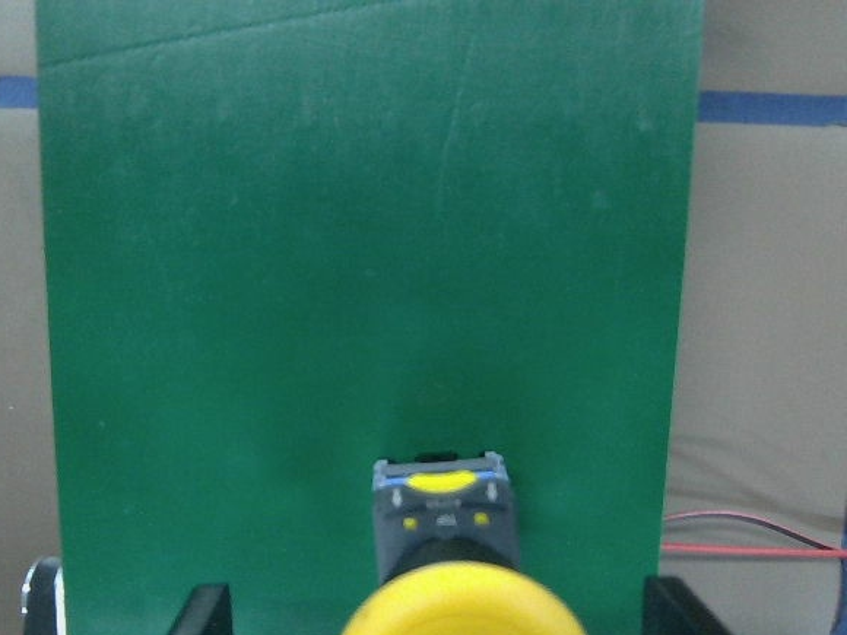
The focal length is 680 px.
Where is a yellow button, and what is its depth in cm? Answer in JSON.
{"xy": [435, 482], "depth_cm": 15.1}
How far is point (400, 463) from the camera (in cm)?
16.3
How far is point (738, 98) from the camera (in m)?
0.222
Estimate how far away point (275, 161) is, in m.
0.158
